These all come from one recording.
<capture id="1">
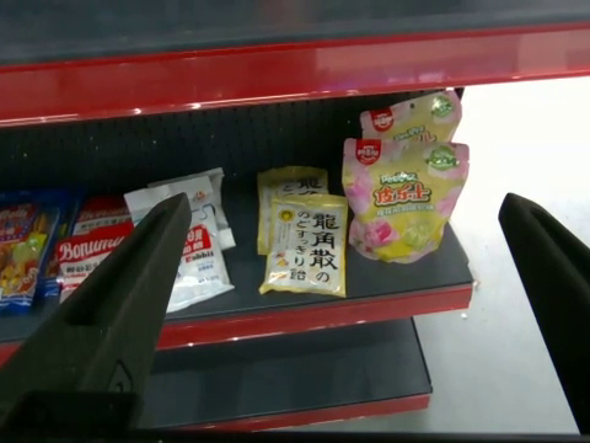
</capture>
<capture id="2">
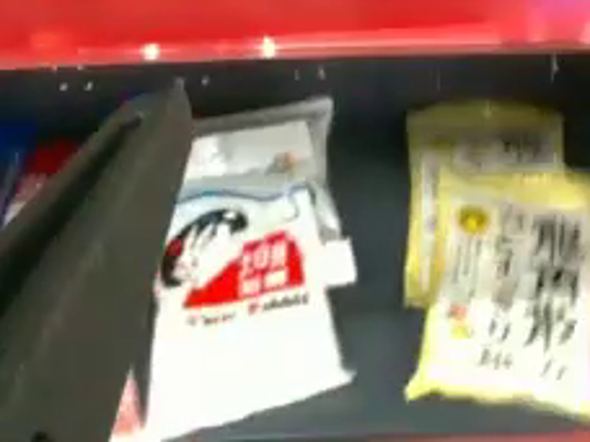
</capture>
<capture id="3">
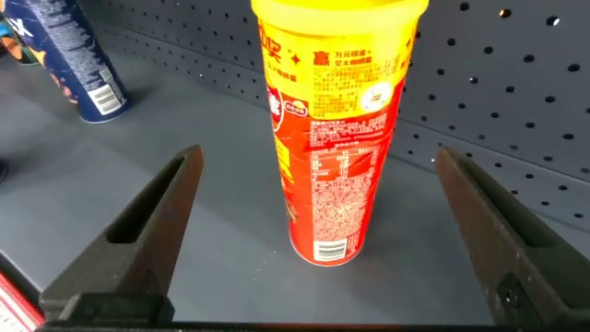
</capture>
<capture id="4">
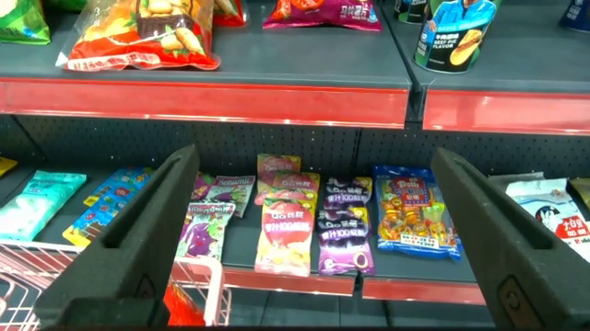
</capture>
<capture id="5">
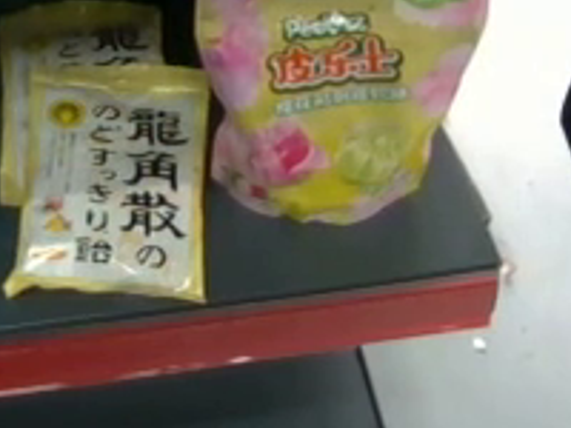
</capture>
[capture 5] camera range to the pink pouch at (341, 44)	57.7 centimetres.
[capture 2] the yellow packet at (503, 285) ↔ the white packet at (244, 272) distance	18.7 centimetres.
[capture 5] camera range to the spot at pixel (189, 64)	74.7 centimetres.
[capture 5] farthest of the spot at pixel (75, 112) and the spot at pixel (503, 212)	The spot at pixel (503, 212).
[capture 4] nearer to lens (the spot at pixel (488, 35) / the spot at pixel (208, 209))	The spot at pixel (488, 35).
